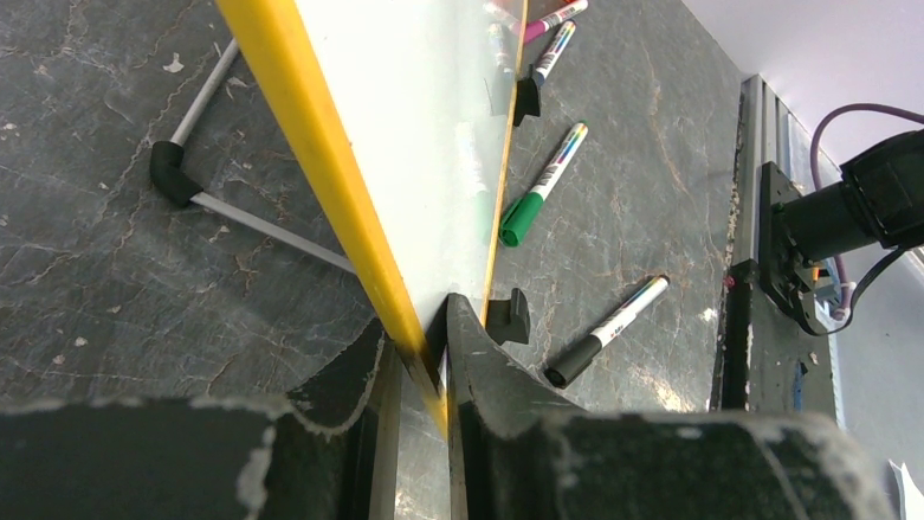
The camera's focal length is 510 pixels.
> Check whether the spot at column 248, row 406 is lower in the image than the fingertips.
yes
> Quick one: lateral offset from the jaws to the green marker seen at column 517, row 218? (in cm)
right 5.0 cm
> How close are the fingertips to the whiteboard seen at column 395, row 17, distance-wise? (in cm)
8.7 cm
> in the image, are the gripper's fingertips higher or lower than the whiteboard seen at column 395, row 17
lower
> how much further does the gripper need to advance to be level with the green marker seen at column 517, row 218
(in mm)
109 mm
